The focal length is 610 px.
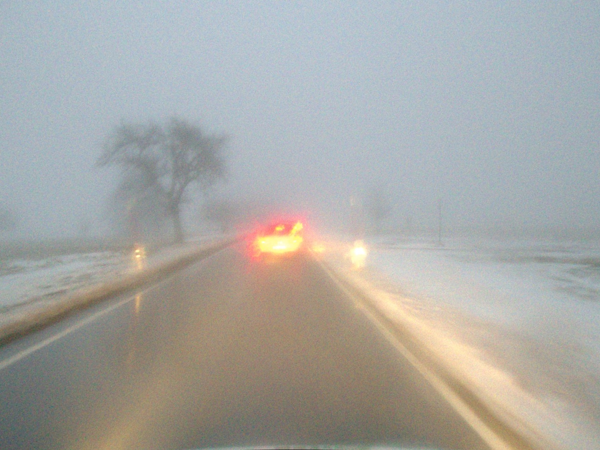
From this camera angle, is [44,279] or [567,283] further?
[44,279]

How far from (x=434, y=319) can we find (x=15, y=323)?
6.17m

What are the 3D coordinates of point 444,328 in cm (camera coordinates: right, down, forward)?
(207, 142, 875)

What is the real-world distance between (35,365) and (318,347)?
3.27 meters

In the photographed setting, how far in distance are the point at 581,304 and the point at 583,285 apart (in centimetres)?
330

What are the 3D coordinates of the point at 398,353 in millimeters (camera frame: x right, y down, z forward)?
(1167, 1459, 7243)

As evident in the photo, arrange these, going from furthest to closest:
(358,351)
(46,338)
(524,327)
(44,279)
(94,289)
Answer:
1. (44,279)
2. (94,289)
3. (524,327)
4. (46,338)
5. (358,351)

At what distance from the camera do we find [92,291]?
41.9 ft

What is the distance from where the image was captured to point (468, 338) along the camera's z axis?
26.0 feet

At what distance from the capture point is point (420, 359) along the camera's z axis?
7.01 m

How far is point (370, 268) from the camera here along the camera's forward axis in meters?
18.9

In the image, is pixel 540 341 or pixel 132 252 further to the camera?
pixel 132 252

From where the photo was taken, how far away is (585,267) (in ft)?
64.5

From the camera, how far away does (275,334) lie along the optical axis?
8.30 m

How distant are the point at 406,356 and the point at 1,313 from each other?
685 centimetres

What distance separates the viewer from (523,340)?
804 cm

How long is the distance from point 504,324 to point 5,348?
23.3 ft

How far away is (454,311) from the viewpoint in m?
10.6

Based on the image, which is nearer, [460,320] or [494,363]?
[494,363]

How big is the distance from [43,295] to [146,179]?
5.85 meters

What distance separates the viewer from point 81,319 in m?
9.72

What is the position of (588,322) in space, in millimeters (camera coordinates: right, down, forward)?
(4770, 1532, 10090)

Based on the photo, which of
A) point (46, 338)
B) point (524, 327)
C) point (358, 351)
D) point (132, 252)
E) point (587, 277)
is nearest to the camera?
point (358, 351)
